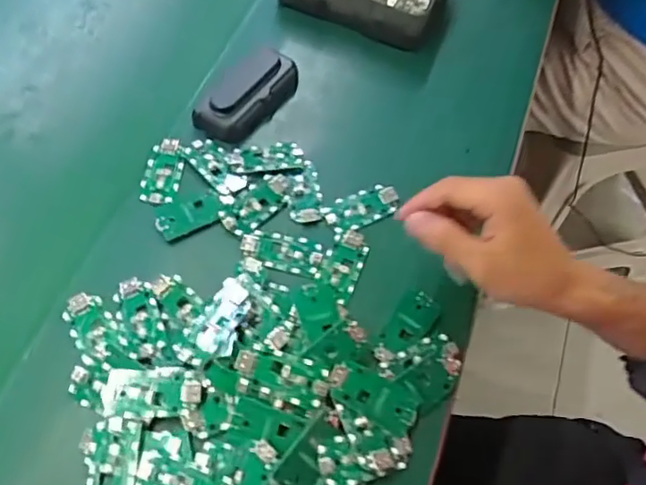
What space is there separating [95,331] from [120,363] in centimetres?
3.8

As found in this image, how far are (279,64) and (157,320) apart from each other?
10.19 inches

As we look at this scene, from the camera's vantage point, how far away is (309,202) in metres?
0.489

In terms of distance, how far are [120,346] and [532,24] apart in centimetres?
50.1

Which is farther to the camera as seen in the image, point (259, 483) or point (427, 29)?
point (427, 29)

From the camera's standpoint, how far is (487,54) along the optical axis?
23.77 inches

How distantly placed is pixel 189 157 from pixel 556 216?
0.716 metres

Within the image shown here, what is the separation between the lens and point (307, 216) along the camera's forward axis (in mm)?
480

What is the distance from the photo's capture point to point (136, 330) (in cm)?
42.0

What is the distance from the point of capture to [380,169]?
761 millimetres

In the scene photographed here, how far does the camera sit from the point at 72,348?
41.5 centimetres

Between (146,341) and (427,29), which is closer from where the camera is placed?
(146,341)

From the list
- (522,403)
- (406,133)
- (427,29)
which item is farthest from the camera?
(522,403)

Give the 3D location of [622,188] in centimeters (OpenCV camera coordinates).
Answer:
(68.9, -12.5, 133.3)

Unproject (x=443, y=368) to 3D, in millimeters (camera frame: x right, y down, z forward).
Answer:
(87, 91, 419)

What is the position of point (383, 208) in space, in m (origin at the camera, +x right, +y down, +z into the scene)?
(0.051, -0.029, 0.491)

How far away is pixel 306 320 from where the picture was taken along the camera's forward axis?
1.396 feet

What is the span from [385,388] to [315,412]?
0.167ft

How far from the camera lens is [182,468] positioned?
373mm

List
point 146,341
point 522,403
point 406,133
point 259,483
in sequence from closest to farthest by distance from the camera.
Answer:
1. point 259,483
2. point 146,341
3. point 406,133
4. point 522,403

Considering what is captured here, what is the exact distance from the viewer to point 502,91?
0.662m

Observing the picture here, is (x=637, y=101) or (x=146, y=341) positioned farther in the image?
(x=637, y=101)

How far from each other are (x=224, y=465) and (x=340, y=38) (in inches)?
16.55
